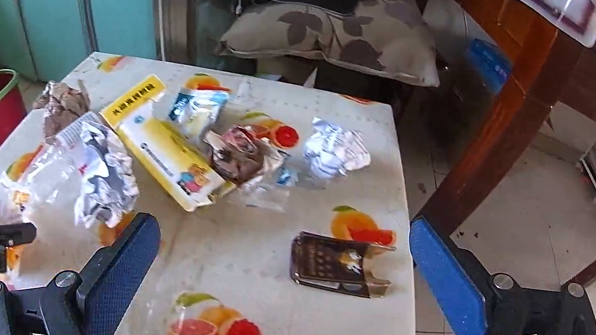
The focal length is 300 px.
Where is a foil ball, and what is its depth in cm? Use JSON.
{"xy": [333, 151], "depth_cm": 28.3}
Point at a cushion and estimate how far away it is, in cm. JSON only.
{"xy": [329, 37], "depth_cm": 62.6}
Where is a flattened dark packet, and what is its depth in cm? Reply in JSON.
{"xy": [333, 263], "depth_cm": 24.9}
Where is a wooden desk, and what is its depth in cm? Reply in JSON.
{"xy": [524, 28], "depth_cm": 29.7}
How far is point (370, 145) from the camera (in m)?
0.391
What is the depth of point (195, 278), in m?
0.234
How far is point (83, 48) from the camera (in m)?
0.859
